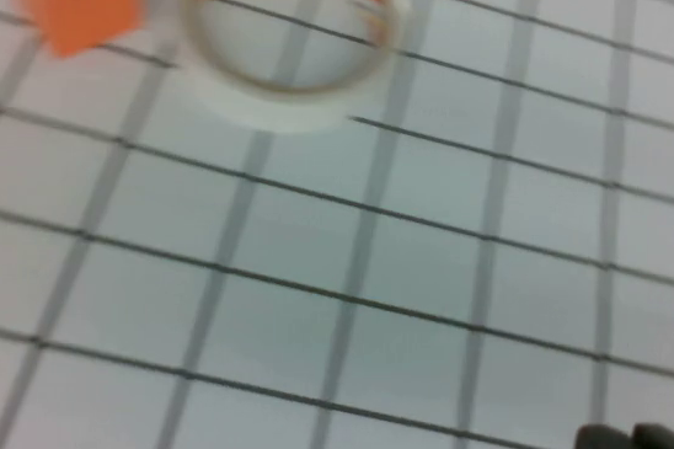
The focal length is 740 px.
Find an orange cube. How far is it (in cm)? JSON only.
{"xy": [78, 6], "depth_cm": 27.0}
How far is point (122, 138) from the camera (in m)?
0.281
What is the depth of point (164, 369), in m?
0.248
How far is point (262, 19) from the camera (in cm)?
31.8
